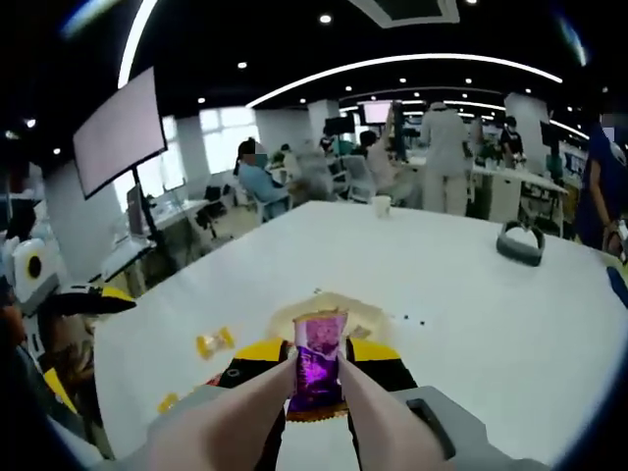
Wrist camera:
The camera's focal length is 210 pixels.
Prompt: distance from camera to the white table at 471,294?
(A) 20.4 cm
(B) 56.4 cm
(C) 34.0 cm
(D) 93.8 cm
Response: C

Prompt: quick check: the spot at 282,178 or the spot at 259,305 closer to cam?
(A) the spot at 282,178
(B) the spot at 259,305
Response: B

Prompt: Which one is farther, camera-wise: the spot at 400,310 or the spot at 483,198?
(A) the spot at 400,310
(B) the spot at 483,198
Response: B

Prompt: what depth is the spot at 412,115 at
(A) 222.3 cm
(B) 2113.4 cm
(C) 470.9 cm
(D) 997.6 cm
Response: C

